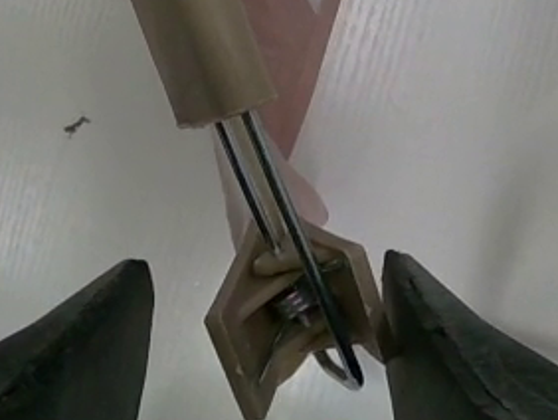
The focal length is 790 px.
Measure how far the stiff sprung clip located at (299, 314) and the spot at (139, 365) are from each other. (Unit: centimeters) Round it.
3 centimeters
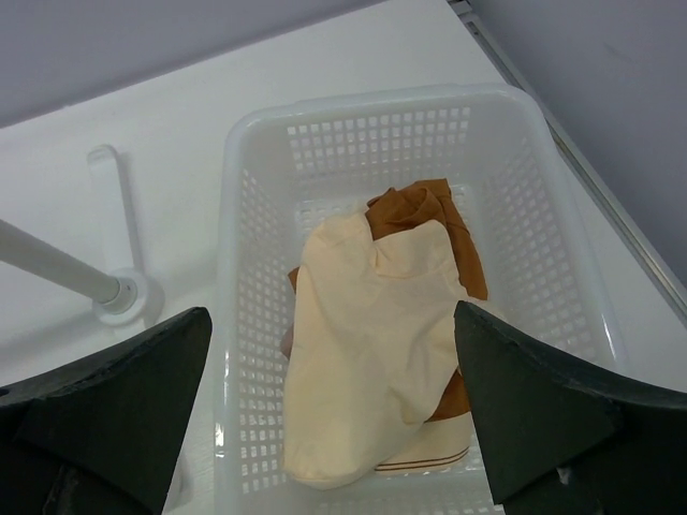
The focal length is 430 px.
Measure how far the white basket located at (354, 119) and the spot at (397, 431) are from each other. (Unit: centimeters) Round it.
26 centimeters
